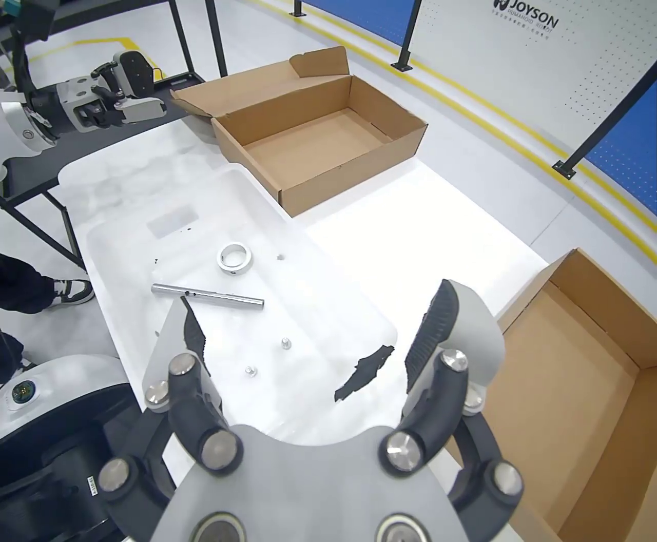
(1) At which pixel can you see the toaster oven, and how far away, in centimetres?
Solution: Not visible
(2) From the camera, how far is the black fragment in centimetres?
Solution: 21.8
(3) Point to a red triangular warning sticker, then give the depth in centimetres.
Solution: No red triangular warning sticker visible
